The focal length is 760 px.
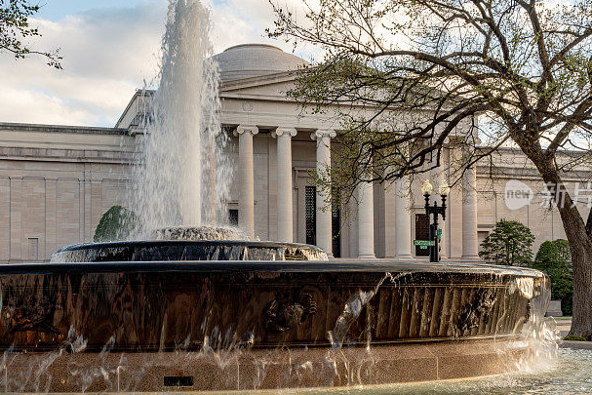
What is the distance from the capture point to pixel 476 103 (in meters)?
22.0

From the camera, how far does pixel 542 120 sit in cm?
1984

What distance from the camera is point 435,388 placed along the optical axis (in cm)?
771

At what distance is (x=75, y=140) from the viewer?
60078 millimetres

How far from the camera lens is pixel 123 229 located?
4666 cm

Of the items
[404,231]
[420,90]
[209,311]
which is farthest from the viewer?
[404,231]

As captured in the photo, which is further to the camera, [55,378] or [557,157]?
[557,157]

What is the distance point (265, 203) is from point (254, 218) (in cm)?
186

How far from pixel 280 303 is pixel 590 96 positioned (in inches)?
577

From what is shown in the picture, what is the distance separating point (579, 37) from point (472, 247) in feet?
139

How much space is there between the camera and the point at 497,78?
20.3 meters

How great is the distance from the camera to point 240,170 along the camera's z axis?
55.7m

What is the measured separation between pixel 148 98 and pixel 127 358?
45.8 metres

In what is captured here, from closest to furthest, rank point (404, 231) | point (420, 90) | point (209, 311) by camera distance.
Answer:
point (209, 311) → point (420, 90) → point (404, 231)

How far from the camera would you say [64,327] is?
7495 millimetres

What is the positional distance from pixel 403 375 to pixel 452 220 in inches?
2270

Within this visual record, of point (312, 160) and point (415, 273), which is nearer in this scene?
point (415, 273)

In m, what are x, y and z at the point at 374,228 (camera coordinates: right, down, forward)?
(6.54, 2.61, 63.40)

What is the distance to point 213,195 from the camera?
53.7 meters

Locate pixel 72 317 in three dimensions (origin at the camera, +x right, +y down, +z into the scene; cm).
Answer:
(-216, 116, 748)

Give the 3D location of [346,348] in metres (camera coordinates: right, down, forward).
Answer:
(0.52, 1.54, 7.72)

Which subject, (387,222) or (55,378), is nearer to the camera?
(55,378)

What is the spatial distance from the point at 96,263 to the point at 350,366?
2712mm
